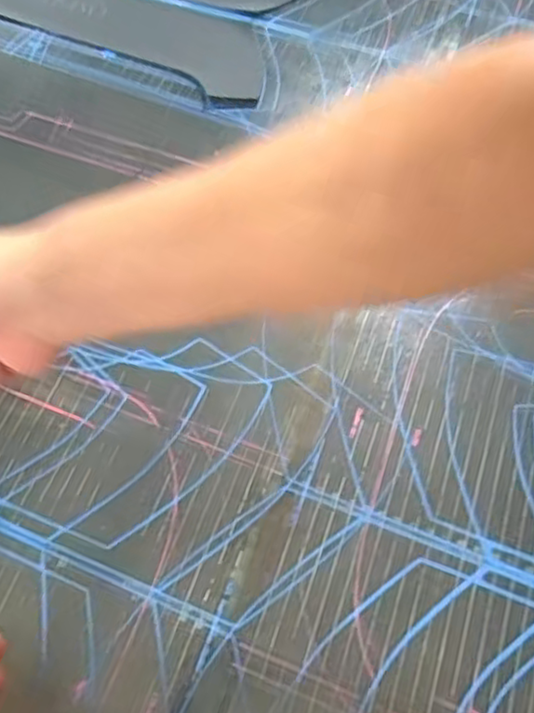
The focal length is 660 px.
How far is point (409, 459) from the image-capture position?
0.433 metres

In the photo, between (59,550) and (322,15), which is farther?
(322,15)

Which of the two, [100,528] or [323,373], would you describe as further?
[323,373]

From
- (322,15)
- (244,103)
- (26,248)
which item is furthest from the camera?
(322,15)

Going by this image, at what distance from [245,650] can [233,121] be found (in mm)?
400

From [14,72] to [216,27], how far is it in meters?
0.192

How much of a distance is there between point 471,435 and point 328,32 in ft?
1.303

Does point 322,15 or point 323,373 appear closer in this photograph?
point 323,373

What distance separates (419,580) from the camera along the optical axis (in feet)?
1.324

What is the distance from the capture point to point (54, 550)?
40.8 cm

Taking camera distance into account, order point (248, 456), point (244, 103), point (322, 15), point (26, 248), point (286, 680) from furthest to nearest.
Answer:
point (322, 15) > point (244, 103) > point (248, 456) > point (286, 680) > point (26, 248)

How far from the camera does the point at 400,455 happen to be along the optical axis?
17.09 inches

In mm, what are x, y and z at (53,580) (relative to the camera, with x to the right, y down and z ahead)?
(-126, 130, 401)

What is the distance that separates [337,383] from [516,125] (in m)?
0.264

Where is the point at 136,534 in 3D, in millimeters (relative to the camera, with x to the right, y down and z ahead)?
(-79, 106, 411)

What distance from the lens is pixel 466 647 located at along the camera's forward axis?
39.1cm

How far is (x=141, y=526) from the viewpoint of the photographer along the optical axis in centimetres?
41.3

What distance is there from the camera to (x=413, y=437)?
0.438 meters

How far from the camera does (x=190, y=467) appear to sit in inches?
16.89

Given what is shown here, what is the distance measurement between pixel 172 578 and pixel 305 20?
0.501 m

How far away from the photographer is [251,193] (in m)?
0.247

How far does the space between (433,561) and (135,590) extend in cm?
17.6

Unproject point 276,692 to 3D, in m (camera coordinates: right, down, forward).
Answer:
(0.005, 0.179, 0.379)
